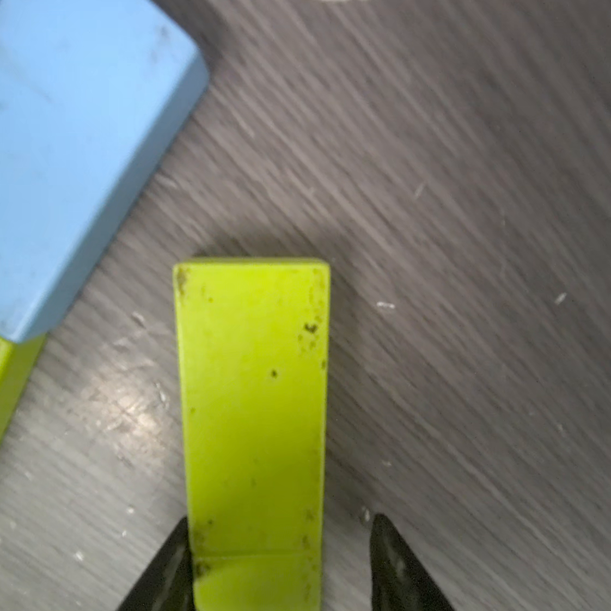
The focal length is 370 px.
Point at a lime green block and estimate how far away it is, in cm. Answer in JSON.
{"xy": [250, 305], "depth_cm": 6.7}
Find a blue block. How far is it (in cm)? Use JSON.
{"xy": [83, 78], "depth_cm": 6.1}
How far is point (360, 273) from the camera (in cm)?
8.4
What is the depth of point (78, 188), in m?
0.064
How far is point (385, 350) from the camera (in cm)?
8.8
